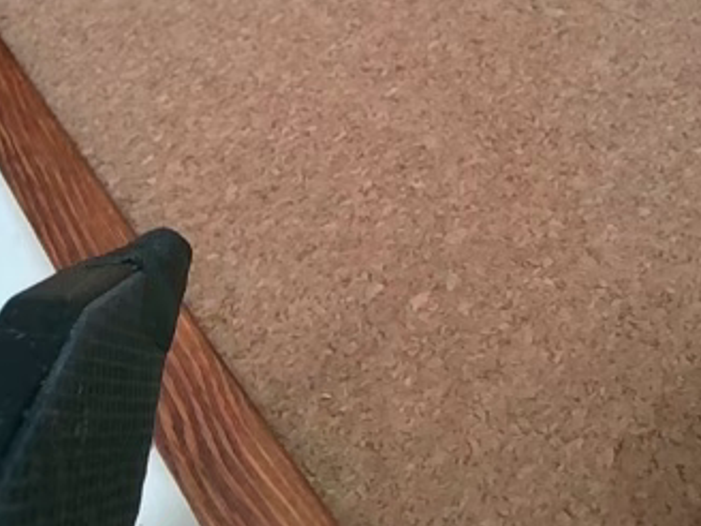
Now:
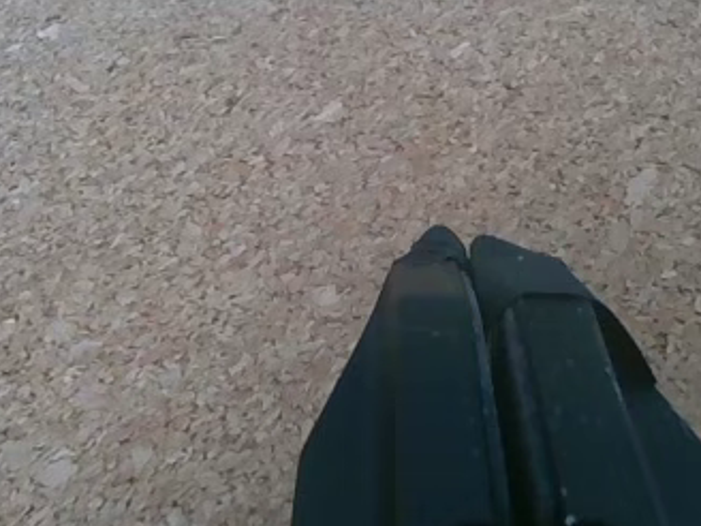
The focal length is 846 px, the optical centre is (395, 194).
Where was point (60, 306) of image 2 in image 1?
out of view
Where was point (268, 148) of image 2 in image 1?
out of view
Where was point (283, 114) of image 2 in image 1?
out of view
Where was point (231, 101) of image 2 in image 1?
out of view
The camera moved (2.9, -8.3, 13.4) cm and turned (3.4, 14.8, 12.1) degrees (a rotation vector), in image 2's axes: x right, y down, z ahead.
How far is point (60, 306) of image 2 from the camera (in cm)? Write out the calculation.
Match in image 1: out of view, so can't triangulate
Depth by eye ≈ 11.4 cm
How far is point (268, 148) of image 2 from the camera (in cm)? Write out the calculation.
Match in image 1: out of view, so can't triangulate
Depth by eye ≈ 13.1 cm
